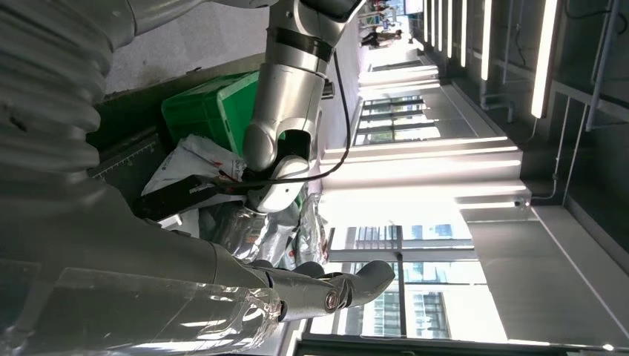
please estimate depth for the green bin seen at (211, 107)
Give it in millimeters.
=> Approximately 538 mm.
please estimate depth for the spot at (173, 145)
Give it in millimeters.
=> Approximately 563 mm.
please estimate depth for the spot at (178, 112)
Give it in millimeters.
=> Approximately 546 mm.
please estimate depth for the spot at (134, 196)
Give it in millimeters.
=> Approximately 447 mm.
